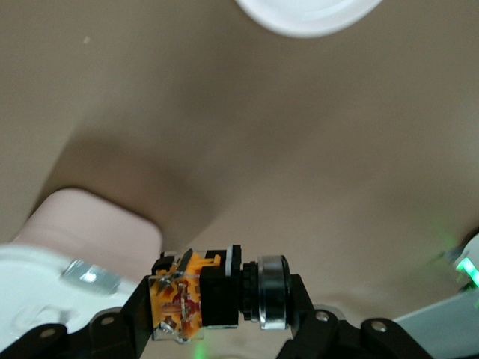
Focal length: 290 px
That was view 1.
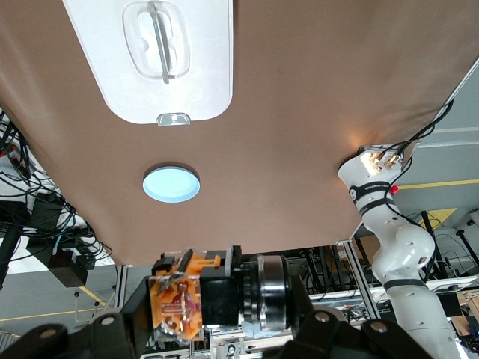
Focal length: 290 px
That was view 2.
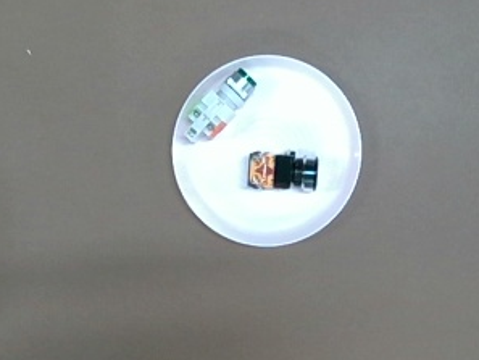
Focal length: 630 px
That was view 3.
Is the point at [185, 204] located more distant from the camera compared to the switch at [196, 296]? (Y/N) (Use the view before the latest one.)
Y.

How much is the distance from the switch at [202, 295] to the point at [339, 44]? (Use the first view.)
30.8cm.

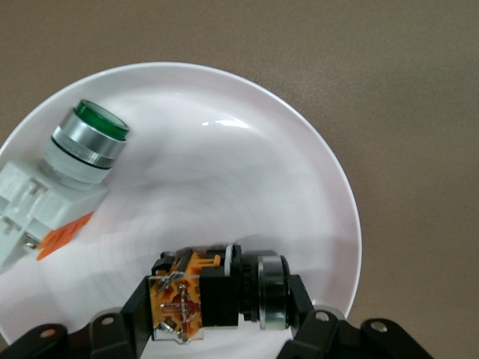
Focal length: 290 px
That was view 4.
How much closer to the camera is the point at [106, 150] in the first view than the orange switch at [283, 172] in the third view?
19.8cm.

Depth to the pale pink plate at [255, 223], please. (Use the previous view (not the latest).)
63.0cm.

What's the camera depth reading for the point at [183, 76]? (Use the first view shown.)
34.4cm.

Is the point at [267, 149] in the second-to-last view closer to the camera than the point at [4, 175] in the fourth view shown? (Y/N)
N.

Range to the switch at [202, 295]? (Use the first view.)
12.9cm.

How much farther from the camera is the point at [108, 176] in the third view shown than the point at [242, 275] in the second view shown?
50.8cm.

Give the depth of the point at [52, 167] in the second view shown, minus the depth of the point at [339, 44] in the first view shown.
53.7cm.

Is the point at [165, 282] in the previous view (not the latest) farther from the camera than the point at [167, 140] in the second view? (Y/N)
N.

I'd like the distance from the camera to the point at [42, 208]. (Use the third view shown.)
64.8cm.

